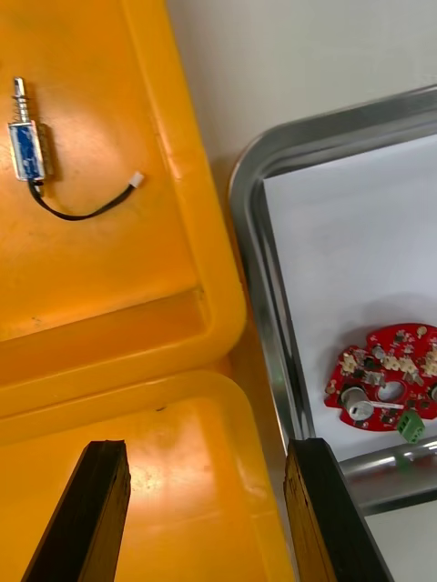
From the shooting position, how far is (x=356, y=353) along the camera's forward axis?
22.9 cm

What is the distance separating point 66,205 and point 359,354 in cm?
20.5

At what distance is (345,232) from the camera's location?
223mm

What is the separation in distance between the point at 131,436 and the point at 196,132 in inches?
8.17

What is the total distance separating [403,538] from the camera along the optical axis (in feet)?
0.943

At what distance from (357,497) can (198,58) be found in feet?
0.988

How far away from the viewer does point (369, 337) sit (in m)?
0.226

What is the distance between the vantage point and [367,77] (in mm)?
205

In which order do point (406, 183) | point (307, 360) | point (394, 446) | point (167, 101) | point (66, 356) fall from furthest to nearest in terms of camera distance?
point (394, 446)
point (307, 360)
point (406, 183)
point (66, 356)
point (167, 101)

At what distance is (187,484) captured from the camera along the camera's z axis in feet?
0.866

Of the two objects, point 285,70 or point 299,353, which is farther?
point 299,353

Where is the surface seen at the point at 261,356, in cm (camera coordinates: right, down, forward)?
(3.4, 4.8, 23.5)

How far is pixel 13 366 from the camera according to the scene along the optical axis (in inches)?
7.54

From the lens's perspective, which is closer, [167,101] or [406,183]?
[167,101]

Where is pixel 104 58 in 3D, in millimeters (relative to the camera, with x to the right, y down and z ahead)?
(-58, -123, 195)

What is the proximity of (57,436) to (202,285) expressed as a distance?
0.174 m

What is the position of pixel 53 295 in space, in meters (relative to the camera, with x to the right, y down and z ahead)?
(-0.099, 0.008, 0.225)

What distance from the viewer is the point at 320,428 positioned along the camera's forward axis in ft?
0.841

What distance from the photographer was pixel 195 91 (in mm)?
202

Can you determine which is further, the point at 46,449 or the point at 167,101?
the point at 46,449

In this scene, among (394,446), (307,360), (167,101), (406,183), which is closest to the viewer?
(167,101)

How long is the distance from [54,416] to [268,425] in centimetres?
14.0

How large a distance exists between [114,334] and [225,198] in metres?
0.097
